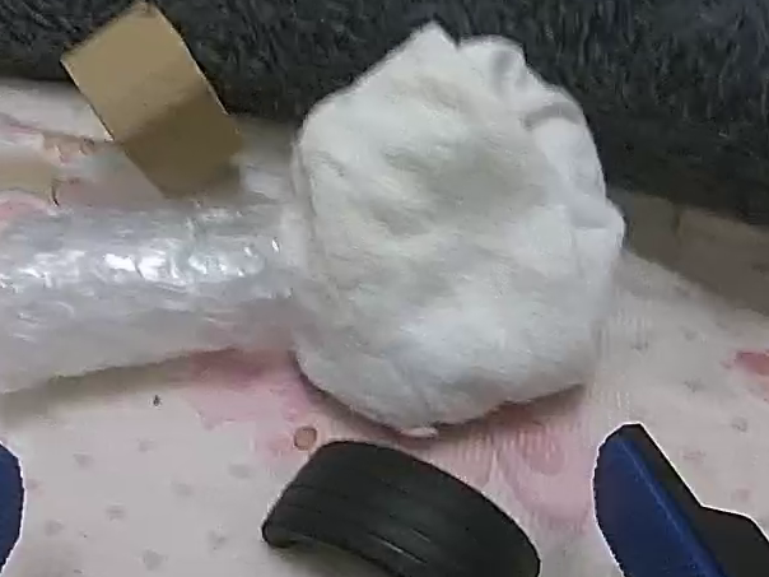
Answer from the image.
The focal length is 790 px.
Q: To bring the brown cardboard tape core to the middle of the view, should the image content be dragged left or right?
A: right
Q: Suppose a hand passes sideways just in front of the lens, blocking the brown cardboard tape core later than the white crumpled wad. From which side, right or left, did it enter?
A: right
Q: In a coordinate system for this image where y increases upward, would the brown cardboard tape core get a lower y value than the white crumpled wad?
A: no
Q: If you slide a card upward over the picture from the bottom, which of the white crumpled wad or the brown cardboard tape core disappears later?
A: the brown cardboard tape core
